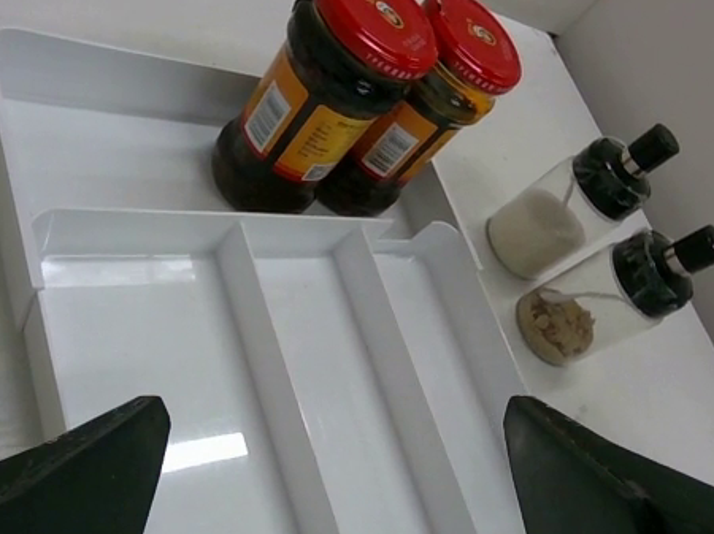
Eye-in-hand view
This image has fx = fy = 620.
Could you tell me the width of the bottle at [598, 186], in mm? 61 mm
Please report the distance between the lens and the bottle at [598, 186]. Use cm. 42.9 cm
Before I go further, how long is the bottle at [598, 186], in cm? 14.5 cm
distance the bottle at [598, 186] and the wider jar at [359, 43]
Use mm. 237 mm
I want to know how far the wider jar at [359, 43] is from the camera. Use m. 0.263 m
